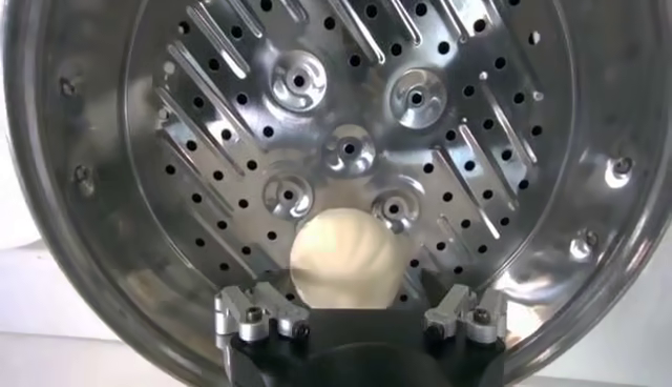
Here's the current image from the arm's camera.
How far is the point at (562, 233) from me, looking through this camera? About 212 mm
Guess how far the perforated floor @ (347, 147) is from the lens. About 221 mm
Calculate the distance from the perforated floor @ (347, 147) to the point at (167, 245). About 140 mm
